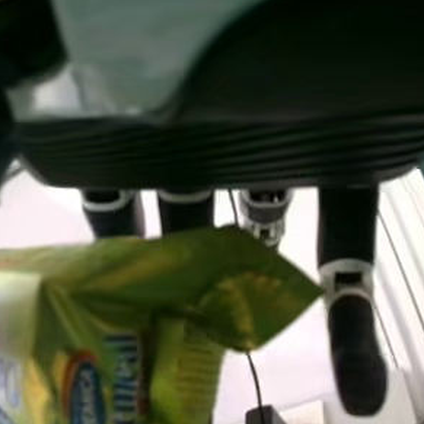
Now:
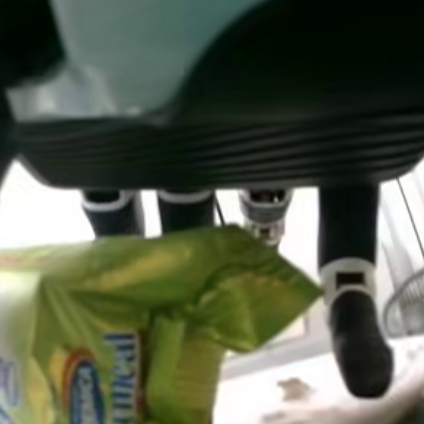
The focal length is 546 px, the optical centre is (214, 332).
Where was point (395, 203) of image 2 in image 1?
[415, 331]
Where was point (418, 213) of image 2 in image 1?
out of view
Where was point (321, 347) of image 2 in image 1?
out of view
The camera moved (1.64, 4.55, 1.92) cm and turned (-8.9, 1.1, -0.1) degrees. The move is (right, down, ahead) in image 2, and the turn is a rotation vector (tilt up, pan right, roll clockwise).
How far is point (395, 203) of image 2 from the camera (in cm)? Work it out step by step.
Match in image 1: (415, 331)
Lens distortion: too large to triangulate
Depth by eye ≈ 54.7 cm
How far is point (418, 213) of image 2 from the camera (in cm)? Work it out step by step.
Match in image 1: out of view, so can't triangulate
Depth by eye ≈ 53.8 cm
